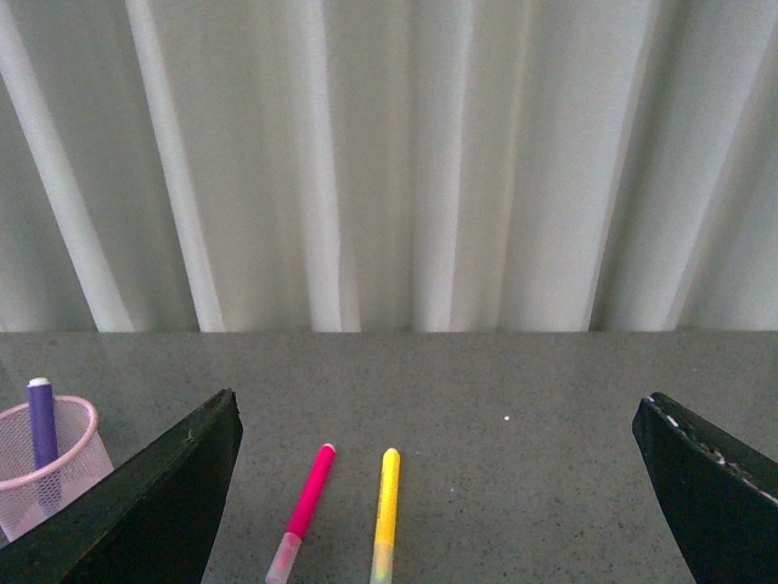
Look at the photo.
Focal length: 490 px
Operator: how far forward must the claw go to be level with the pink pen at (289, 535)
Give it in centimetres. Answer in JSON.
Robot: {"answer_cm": 15.5}
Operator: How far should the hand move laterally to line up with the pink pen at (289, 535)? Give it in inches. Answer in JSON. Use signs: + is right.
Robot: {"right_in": -3.4}
